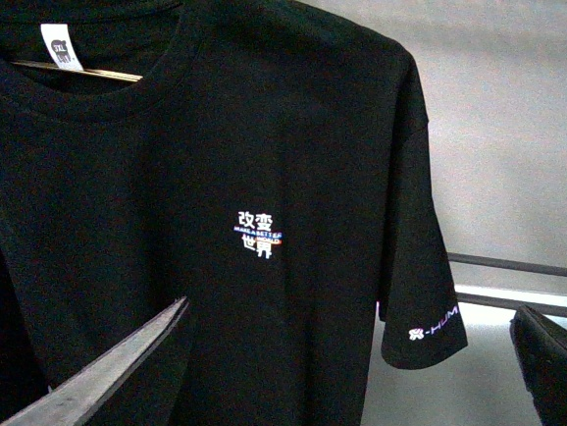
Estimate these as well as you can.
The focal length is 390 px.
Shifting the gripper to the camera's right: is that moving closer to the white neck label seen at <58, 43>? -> no
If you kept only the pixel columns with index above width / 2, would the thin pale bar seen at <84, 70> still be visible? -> no
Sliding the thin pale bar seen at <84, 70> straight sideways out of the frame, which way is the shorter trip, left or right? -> left
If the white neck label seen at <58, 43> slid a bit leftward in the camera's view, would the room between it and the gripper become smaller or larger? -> larger
